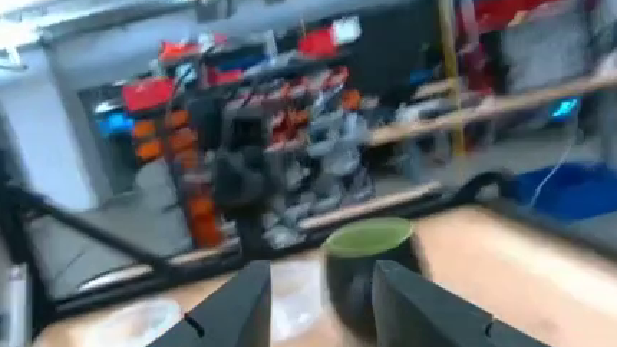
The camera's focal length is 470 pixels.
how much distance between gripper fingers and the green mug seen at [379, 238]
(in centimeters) From the end effector fingertips to the green mug seen at [379, 238] it is 32.9 cm.
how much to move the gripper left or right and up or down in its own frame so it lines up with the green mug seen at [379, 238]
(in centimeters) Aligning the claw with the green mug seen at [379, 238] in the gripper's own frame takes 8.5 cm to the right and 12.8 cm down.
